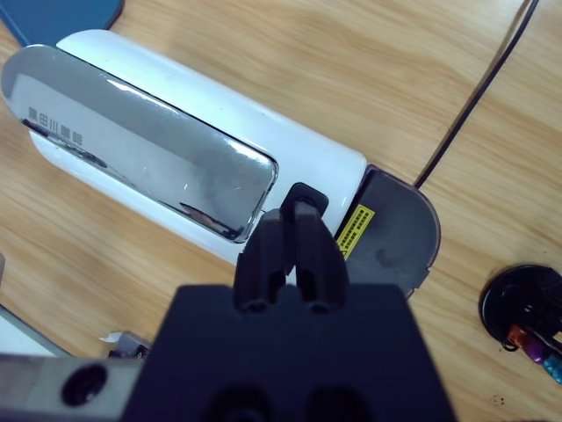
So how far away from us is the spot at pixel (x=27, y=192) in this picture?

Approx. 0.411 m.

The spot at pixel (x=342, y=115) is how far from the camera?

Approx. 0.329 m.

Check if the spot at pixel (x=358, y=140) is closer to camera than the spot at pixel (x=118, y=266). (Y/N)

Y.

